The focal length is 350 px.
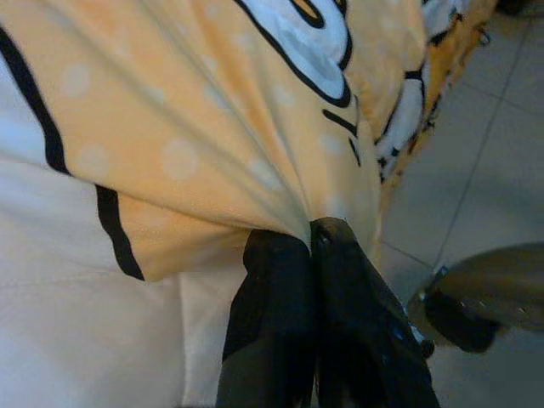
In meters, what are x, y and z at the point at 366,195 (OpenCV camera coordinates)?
(0.035, -0.004, 0.136)

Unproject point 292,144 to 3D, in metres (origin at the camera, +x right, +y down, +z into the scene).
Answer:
(0.005, -0.019, 0.108)

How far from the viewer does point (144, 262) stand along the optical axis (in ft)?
0.355

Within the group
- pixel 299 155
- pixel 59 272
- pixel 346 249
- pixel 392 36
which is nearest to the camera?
pixel 346 249

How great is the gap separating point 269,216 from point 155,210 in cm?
3.3

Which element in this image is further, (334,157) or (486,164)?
(486,164)

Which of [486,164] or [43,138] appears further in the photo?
[486,164]

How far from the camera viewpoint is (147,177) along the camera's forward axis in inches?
3.25

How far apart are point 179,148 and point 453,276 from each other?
41.0 centimetres

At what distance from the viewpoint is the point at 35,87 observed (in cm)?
8.6

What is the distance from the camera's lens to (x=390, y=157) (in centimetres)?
27.6

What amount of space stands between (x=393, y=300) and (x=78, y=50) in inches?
3.70

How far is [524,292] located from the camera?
0.335m

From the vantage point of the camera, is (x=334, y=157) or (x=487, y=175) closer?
(x=334, y=157)

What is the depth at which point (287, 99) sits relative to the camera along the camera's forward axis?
0.119 m

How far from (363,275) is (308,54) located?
0.386ft

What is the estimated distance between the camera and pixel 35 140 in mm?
90

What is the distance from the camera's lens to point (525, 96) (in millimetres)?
960

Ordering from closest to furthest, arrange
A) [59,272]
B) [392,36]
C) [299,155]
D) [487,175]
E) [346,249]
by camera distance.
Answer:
[346,249] < [299,155] < [59,272] < [392,36] < [487,175]

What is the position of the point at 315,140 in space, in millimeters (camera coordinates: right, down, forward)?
(13, -22, 115)

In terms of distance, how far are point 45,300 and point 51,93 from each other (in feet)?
0.327

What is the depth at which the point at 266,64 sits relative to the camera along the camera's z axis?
0.399 ft

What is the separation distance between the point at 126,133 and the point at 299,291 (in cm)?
5.6
